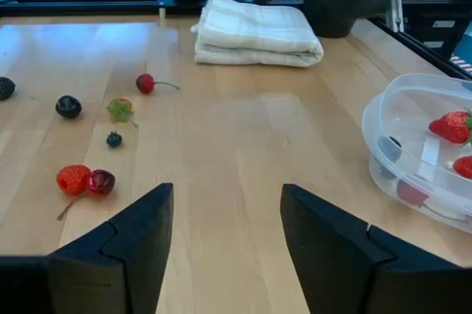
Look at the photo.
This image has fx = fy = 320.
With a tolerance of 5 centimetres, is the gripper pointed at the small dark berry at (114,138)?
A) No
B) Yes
A) No
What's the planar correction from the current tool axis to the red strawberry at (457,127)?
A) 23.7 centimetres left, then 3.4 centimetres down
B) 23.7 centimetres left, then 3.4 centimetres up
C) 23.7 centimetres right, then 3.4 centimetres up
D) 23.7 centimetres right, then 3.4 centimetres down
D) 23.7 centimetres right, then 3.4 centimetres down
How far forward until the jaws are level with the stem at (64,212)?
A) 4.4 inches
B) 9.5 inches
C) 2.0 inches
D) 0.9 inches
A) 4.4 inches
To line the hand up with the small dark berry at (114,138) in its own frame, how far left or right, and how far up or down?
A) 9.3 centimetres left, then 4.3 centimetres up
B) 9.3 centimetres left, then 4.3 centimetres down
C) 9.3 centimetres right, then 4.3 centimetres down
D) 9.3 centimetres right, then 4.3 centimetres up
B) 9.3 centimetres left, then 4.3 centimetres down
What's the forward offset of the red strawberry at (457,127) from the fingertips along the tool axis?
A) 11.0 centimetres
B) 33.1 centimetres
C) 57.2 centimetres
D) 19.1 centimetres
D) 19.1 centimetres
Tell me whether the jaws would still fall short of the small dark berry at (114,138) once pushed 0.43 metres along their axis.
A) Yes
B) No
B) No
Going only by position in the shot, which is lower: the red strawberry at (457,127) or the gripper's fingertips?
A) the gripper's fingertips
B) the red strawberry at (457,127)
A) the gripper's fingertips
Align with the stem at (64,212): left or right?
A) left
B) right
A) left
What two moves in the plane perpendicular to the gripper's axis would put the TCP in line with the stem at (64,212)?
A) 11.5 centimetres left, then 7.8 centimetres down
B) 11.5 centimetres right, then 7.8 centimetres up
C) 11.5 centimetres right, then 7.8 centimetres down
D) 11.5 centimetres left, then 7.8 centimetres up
A) 11.5 centimetres left, then 7.8 centimetres down
